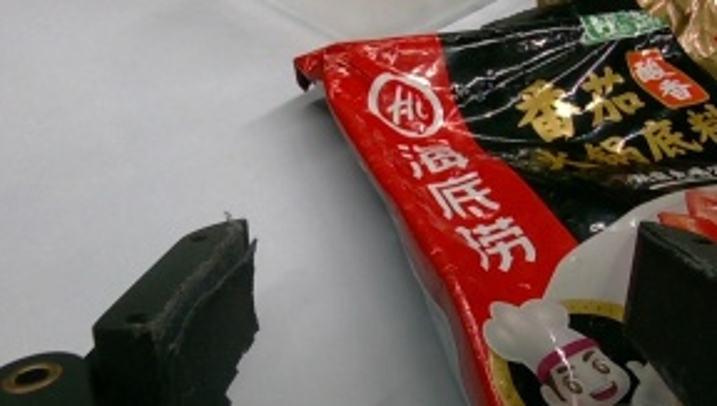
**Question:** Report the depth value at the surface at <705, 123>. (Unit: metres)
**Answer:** 0.177m

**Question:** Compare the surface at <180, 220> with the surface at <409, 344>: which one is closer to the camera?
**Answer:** the surface at <409, 344>

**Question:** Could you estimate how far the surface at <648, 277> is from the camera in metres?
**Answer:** 0.082m

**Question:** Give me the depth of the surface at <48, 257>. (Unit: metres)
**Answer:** 0.169m

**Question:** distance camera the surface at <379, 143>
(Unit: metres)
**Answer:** 0.164m

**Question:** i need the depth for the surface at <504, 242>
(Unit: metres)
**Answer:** 0.137m

